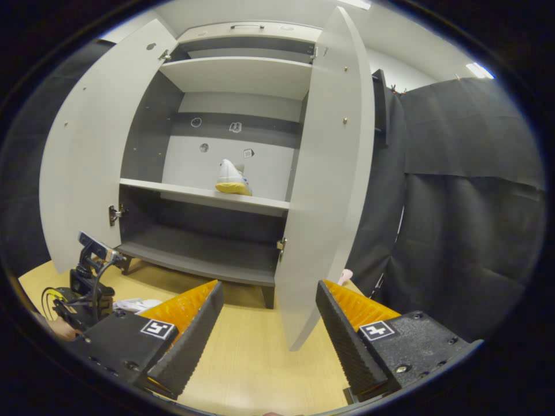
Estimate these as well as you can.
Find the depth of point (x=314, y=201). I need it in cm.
~24.8 cm.
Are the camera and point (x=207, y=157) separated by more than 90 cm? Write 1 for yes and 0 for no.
0
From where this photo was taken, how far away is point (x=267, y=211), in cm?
~63.7 cm.
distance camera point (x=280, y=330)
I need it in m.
~0.353 m.
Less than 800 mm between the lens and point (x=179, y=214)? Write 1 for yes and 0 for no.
1
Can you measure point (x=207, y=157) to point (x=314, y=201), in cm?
~51.1 cm.
